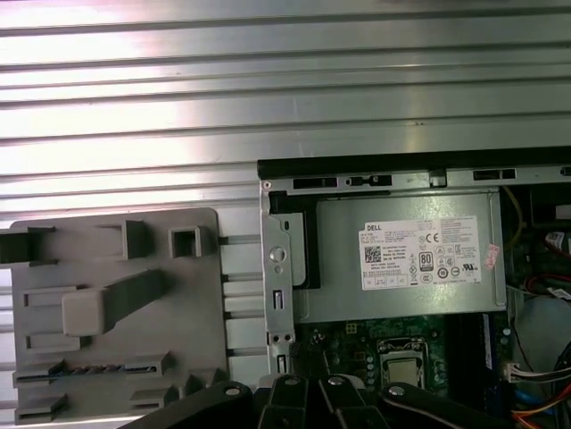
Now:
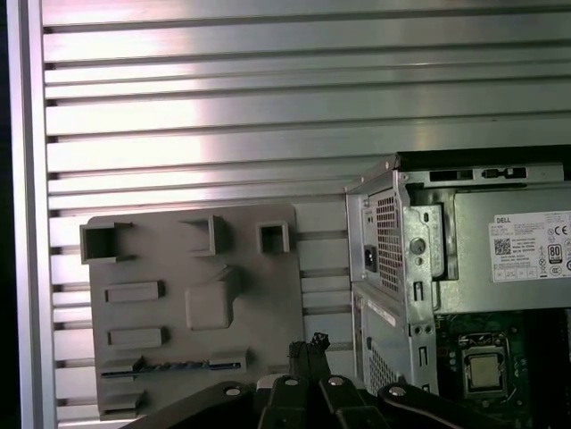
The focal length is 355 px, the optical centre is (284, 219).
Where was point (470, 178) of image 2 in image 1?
[334, 185]
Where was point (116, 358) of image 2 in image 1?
[36, 362]
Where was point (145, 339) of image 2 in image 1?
[64, 343]
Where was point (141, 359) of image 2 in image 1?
[62, 363]
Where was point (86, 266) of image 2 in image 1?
[8, 270]
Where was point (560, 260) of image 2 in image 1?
[431, 268]
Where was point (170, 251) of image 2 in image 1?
[92, 255]
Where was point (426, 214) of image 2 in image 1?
[286, 222]
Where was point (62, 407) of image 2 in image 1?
out of view
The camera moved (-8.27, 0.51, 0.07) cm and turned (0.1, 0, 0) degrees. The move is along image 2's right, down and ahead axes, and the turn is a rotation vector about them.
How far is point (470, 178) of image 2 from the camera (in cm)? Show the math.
In image 1: (334, 185)
Lens distortion: small
With the camera's turn undone = (334, 185) rotated by (-0.1, 0, 0) degrees = (334, 186)
Shift in x = 334 - 470 = -136 px
Pixels from centre = 334 - 284 = 50 px
Depth = (focal length × move right - pixels from centre × move ahead) / shift = (355 × (-8.27) - 50 × 0.07) / (-136) = (-2935.85 - 3.5) / (-136) = -2939.35 / (-136) = 21.6 cm
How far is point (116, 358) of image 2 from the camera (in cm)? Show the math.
In image 1: (36, 362)
Lens distortion: small
With the camera's turn undone = (36, 362) rotated by (-0.1, 0, 0) degrees = (36, 363)
Shift in x = 36 - 116 = -80 px
Pixels from centre = 36 - 284 = -248 px
Depth = (focal length × move right - pixels from centre × move ahead) / shift = (355 × (-8.27) - (-248) × 0.07) / (-80) = (-2935.85 - (-17.36)) / (-80) = -2918.49 / (-80) = 36.5 cm
